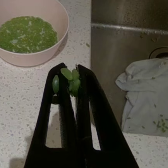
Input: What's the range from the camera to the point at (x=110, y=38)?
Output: Depth: 69.1 cm.
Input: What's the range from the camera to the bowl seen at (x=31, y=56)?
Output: Depth: 31.6 cm.
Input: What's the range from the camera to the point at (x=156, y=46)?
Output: Depth: 69.8 cm.
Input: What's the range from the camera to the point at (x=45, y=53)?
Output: Depth: 32.8 cm.
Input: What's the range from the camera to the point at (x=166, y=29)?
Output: Depth: 71.1 cm.
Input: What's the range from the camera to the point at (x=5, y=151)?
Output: Depth: 29.5 cm.
